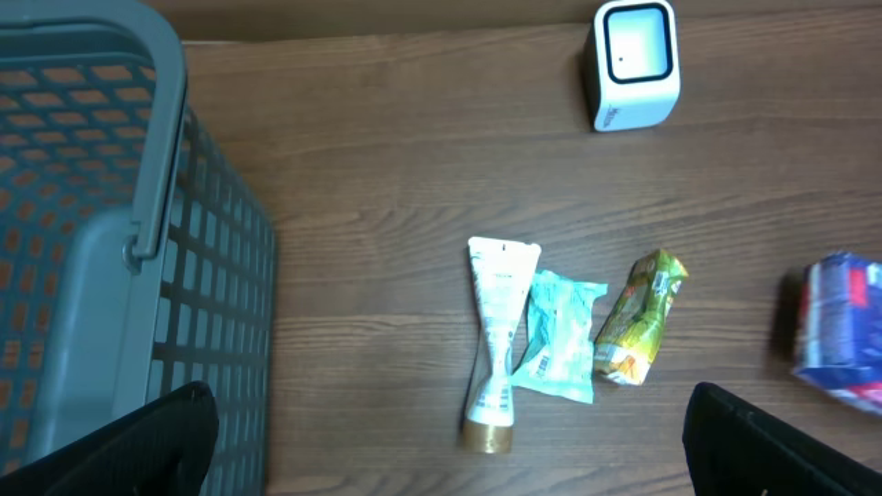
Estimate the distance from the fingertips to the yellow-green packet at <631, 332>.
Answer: roughly 379 mm
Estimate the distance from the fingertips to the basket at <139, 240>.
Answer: roughly 206 mm
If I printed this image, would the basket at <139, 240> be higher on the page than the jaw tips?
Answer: yes
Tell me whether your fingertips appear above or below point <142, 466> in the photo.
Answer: above
